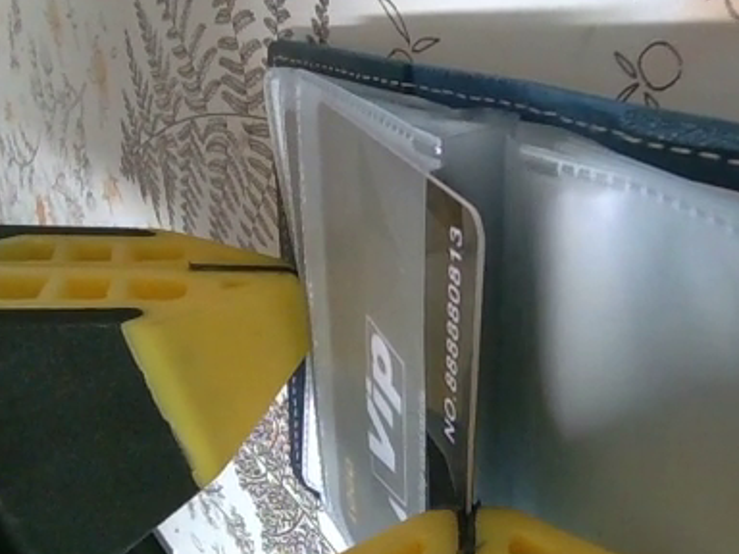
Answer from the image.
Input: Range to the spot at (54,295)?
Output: Approximately 13.6 centimeters
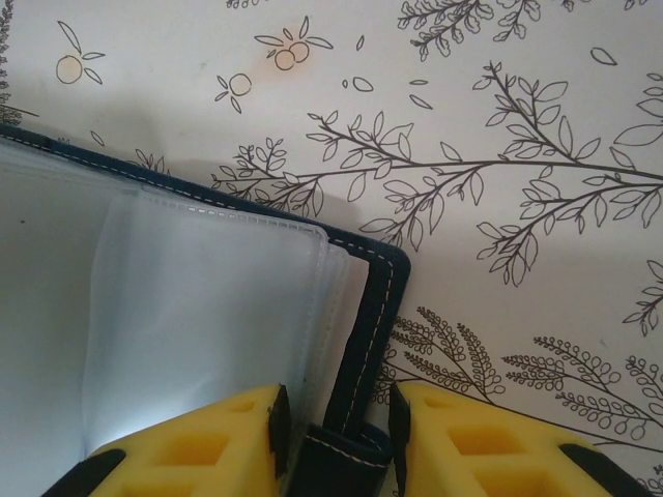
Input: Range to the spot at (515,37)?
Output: Approximately 8.6 centimeters
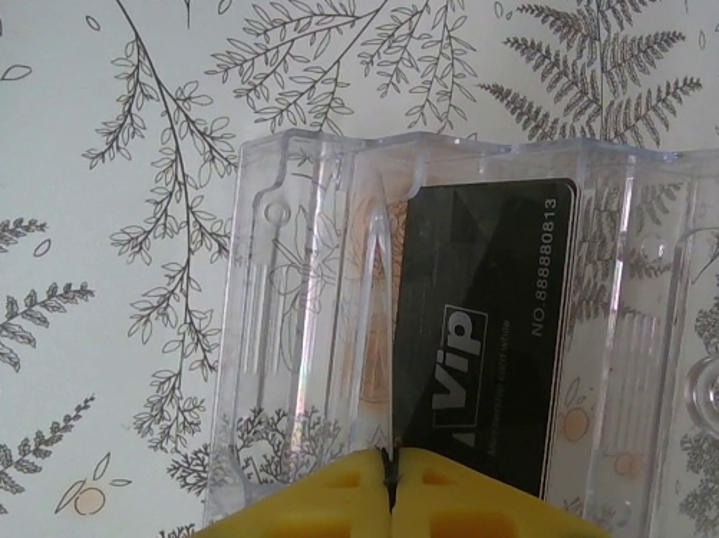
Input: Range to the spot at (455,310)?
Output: Approximately 12.5 centimeters
